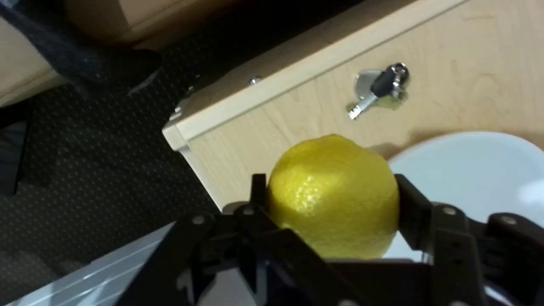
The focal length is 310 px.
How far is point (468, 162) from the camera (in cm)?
31.1
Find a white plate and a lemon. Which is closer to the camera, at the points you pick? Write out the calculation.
White plate: pixel (474, 170), depth ≈ 31.5 cm
Lemon: pixel (333, 190), depth ≈ 13.3 cm
Compare the depths: 13.3 < 31.5
Answer: lemon
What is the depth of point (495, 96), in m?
0.300
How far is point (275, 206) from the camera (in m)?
0.141
